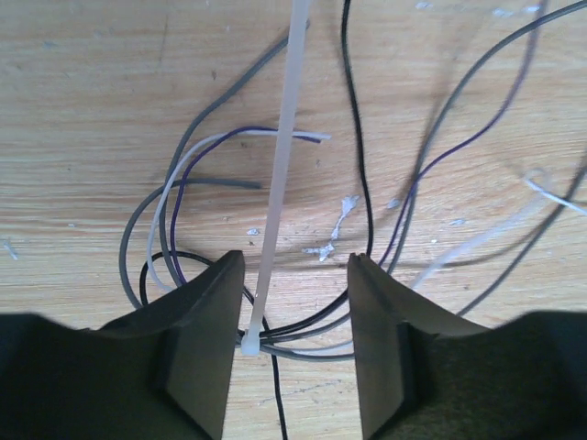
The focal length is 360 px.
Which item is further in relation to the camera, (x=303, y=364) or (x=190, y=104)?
(x=303, y=364)

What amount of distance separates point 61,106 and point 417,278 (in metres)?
0.199

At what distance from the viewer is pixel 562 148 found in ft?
0.622

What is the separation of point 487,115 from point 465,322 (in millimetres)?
143

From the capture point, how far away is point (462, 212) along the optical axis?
0.195 m

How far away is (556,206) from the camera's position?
0.657 feet

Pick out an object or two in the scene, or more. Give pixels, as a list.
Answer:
- zip tie (282, 165)
- wires (358, 137)

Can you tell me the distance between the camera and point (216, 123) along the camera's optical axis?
0.168 m

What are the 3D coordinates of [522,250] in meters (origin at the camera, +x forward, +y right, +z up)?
(0.207, 0.133, -0.017)

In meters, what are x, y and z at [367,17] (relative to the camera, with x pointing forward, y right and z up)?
(0.160, 0.033, 0.091)

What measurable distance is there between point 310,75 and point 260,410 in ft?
0.647

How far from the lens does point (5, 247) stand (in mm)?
176

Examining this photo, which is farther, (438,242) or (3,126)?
(438,242)

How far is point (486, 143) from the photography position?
185 millimetres

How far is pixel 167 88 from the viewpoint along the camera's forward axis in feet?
0.528

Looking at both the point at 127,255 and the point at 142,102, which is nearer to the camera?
the point at 142,102

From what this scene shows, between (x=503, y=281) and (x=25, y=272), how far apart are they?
0.264 meters

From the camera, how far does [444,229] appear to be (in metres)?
0.197
